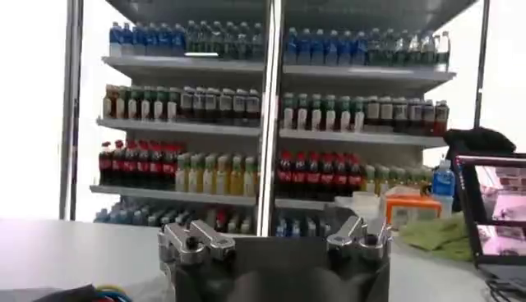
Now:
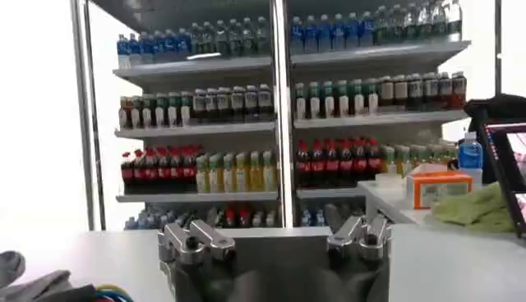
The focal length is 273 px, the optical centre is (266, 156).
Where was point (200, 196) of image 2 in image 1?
[178, 195]
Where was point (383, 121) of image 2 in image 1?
[366, 140]
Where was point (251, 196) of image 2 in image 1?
[228, 200]
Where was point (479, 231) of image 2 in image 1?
[440, 257]
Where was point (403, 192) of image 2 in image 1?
[376, 212]
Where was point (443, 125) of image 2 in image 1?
[423, 151]
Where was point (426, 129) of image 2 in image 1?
[406, 152]
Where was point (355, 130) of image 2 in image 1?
[338, 145]
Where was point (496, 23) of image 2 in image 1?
[479, 59]
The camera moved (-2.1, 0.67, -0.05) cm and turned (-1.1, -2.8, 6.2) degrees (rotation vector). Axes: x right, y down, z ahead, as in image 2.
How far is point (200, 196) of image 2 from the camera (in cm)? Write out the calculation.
In image 1: (178, 195)
Lens distortion: small
Without the rotation = (178, 195) rotated by (1.1, 2.8, -6.2) degrees = (197, 198)
Disparity in x = 197 − 200 = -3 px, too small to triangulate
Estimated depth ≈ 143.5 cm
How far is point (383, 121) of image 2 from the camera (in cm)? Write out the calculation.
In image 1: (366, 140)
Lens distortion: small
Without the rotation = (366, 140) rotated by (1.1, 2.8, -6.2) degrees = (379, 123)
Disparity in x = 379 − 383 = -4 px, too small to triangulate
Estimated depth ≈ 136.1 cm
